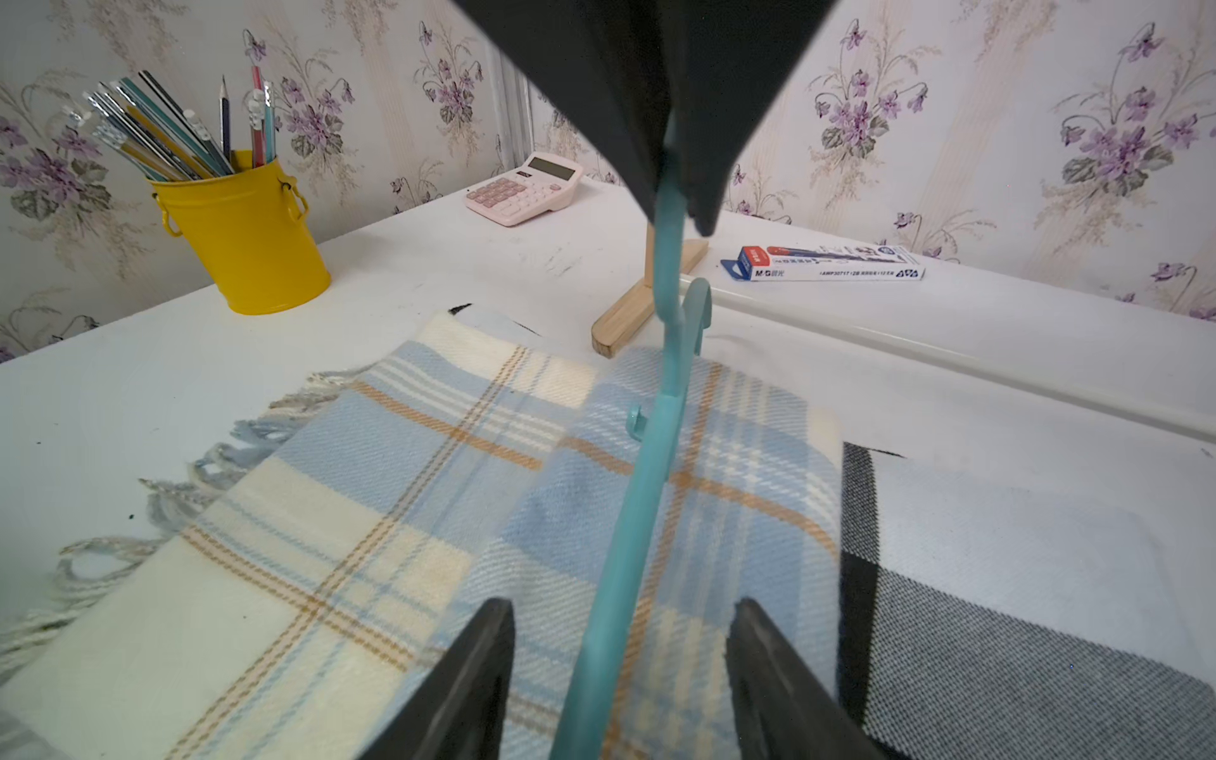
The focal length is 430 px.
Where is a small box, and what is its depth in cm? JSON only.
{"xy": [829, 262], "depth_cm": 44.5}
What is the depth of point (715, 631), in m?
0.17
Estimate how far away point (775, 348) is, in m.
0.36
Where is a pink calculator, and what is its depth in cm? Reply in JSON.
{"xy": [534, 188], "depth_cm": 59.7}
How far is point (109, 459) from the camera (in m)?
0.28
